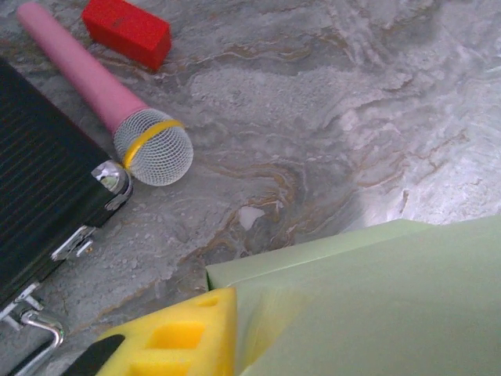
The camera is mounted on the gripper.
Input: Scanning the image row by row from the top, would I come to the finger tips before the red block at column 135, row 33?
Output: no
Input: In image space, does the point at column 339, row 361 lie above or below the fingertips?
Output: below
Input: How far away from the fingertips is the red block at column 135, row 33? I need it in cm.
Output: 23.1
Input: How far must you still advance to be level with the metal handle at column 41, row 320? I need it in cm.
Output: 6.9
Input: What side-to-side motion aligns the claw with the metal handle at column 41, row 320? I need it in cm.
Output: left 13.9
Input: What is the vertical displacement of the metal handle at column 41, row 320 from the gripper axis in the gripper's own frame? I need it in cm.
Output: down 8.9
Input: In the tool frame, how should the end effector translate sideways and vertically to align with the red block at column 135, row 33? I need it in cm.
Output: left 9.6 / up 7.8
